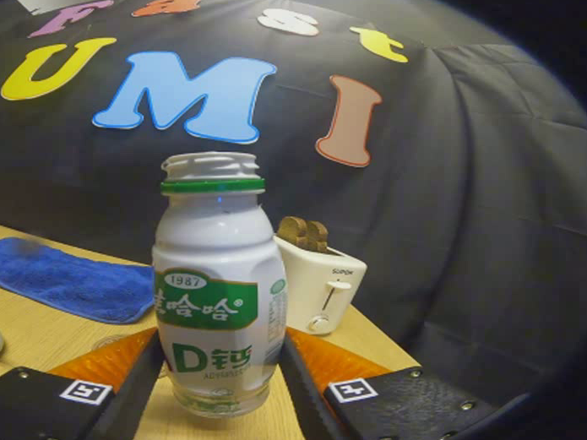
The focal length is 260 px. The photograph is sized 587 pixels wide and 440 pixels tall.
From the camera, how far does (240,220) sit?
9.5cm

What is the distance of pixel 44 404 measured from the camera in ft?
0.077

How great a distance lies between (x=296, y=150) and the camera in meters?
0.530

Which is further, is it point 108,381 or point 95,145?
point 95,145

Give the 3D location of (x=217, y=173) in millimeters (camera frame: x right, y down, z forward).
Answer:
(-28, -20, 92)

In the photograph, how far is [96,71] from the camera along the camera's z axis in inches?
13.13

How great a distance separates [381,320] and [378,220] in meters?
0.328

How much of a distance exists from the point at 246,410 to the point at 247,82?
1.905 feet

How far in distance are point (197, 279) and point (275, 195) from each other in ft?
1.500

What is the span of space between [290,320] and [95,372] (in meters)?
0.307

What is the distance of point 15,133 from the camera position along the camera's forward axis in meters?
0.285

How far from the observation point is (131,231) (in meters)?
0.458

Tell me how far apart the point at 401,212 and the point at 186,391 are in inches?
25.88

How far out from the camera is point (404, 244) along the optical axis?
2.133 ft

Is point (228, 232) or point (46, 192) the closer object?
point (228, 232)

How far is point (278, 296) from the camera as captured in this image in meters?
0.106

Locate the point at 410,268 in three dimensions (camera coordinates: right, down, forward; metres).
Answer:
(0.358, 0.136, 0.665)

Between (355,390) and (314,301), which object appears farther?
(314,301)

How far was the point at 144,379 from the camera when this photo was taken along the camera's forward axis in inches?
2.91

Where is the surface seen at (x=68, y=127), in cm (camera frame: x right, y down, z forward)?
(-44.6, -25.7, 35.2)

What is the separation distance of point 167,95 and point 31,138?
353 mm
